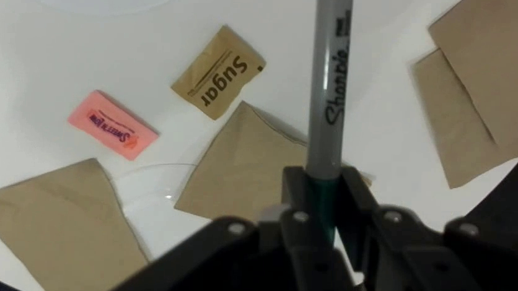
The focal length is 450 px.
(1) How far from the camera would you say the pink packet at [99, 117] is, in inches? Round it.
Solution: Roughly 14 in from the viewpoint.
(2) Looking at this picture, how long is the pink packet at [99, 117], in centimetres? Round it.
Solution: Roughly 6 cm at its longest.
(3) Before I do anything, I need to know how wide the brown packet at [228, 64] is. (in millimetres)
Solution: Around 44 mm, I'd say.
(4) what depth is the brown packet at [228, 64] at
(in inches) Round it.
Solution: 14 in.
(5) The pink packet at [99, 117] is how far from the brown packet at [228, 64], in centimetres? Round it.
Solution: My estimate is 11 cm.
